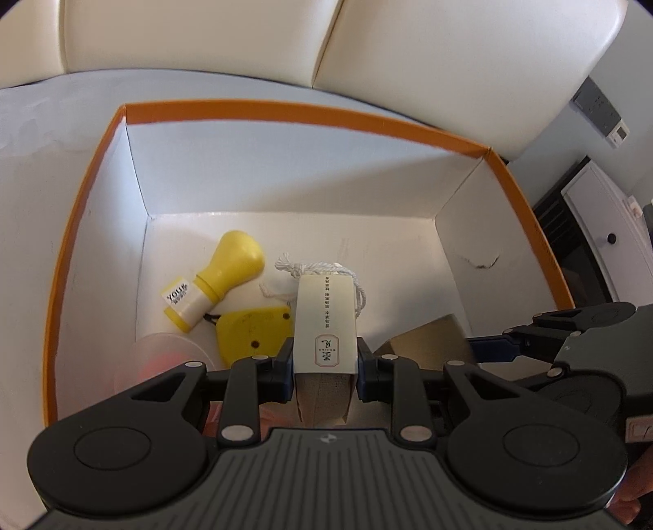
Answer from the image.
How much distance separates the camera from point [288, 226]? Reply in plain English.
About 10.4 in.
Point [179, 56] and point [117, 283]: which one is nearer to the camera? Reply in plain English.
That would be point [117, 283].
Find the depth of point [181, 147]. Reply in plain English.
Around 7.2 in.
